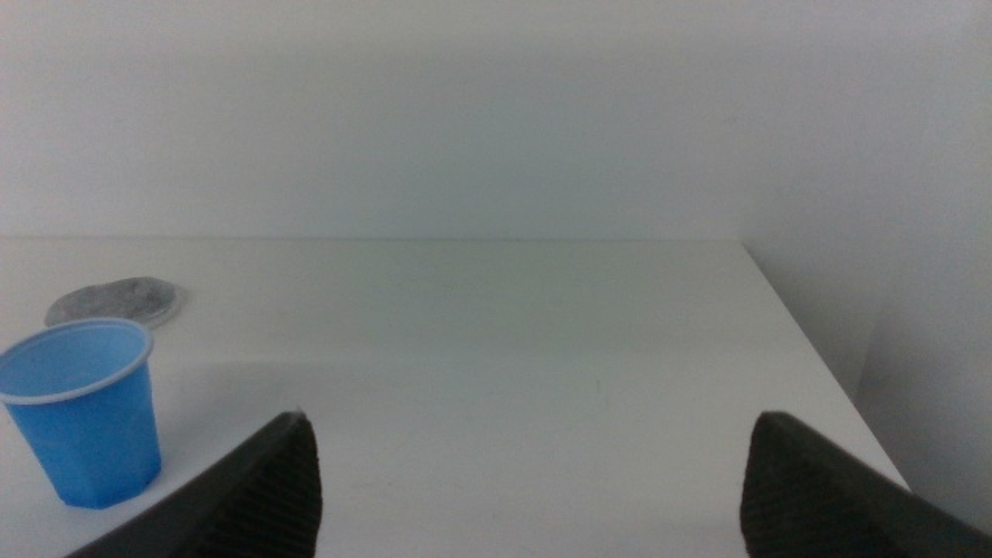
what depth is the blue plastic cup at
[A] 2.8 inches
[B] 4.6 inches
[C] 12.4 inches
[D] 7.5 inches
C
